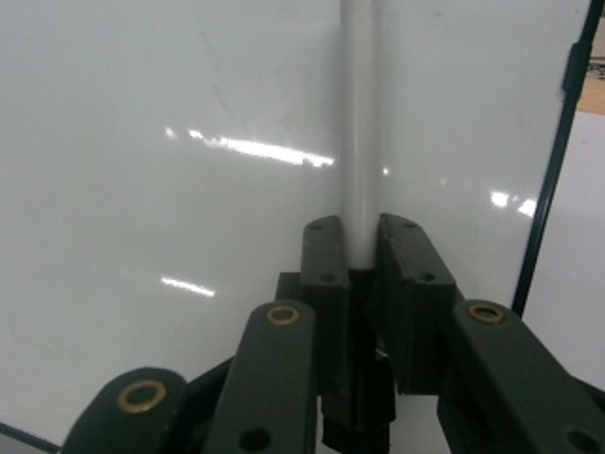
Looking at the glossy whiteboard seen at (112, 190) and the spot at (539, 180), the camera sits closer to the spot at (539, 180).
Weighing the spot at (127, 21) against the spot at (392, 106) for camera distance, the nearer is the spot at (392, 106).
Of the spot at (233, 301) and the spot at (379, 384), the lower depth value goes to the spot at (379, 384).
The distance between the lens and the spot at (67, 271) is 13.1 centimeters.
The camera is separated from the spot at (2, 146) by 13.9 centimeters.
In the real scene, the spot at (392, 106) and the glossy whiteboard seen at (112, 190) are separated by 8.8 centimeters, point to point.
